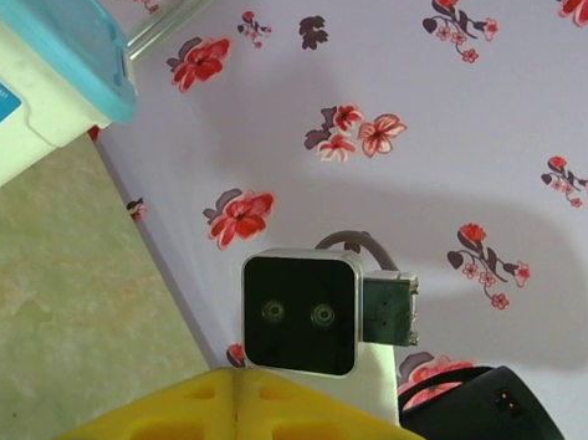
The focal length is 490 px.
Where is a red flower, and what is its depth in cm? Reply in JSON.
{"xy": [244, 214], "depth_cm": 76.6}
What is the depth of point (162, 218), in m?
0.815
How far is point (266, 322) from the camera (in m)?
0.175
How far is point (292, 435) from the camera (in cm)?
7.1
